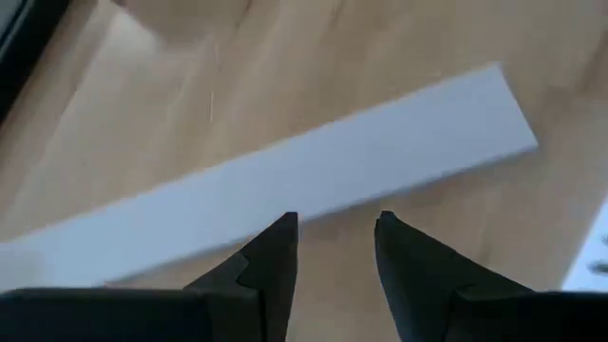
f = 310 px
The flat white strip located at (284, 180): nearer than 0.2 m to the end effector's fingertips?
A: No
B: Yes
B
